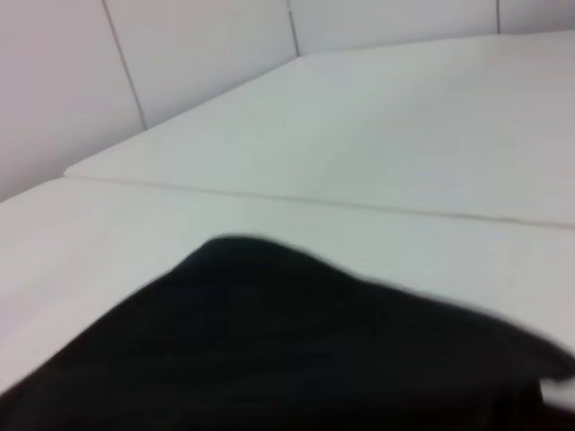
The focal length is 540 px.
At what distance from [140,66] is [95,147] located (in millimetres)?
149

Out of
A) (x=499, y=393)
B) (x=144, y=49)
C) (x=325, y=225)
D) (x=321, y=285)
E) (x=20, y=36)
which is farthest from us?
(x=144, y=49)

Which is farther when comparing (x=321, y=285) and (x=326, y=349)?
(x=321, y=285)

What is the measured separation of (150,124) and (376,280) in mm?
649

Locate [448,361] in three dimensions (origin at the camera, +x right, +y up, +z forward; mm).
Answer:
(75, -70, 263)

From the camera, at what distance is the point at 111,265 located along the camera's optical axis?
17.75 inches

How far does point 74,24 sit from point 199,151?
0.273 m

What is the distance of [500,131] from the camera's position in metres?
0.531

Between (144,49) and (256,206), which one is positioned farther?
(144,49)

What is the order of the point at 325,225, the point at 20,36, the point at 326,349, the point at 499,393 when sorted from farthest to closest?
the point at 20,36
the point at 325,225
the point at 326,349
the point at 499,393

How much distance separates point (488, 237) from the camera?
363 millimetres

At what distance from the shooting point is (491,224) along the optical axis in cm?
37.7

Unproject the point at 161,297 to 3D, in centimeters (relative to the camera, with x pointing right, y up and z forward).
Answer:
(-9.1, -5.6, 37.8)

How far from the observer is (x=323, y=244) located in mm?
402

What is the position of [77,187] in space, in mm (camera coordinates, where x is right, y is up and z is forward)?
(-267, 37, 680)

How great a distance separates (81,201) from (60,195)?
5.7 cm

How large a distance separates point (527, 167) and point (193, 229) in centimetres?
28.5

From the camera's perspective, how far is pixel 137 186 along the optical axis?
0.631 meters

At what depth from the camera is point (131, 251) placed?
1.532ft

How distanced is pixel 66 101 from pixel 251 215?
17.71 inches

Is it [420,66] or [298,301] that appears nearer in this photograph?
[298,301]

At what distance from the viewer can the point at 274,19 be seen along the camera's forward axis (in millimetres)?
1060

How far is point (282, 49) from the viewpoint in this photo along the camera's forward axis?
1.092 metres
